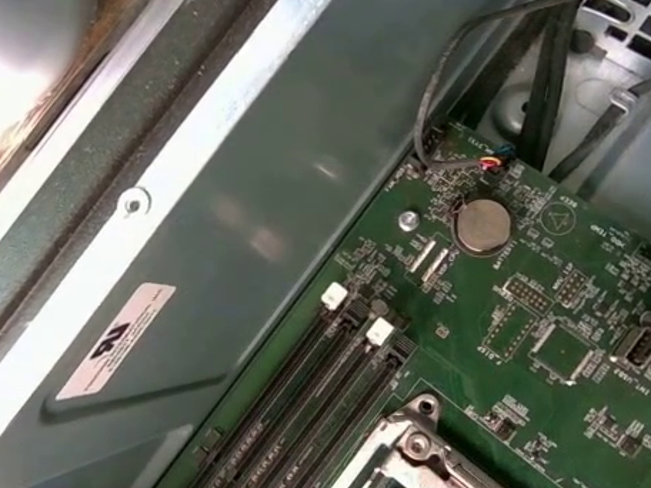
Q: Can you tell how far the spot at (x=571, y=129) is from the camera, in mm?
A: 185 mm.
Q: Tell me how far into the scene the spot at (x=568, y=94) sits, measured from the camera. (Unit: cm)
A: 18.5 cm.
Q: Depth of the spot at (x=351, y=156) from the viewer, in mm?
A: 144 mm.
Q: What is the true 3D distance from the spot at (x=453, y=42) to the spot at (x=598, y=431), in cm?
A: 11.6 cm.
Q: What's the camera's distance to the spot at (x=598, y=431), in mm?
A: 164 mm.
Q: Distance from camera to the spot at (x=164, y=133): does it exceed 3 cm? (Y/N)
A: Y.
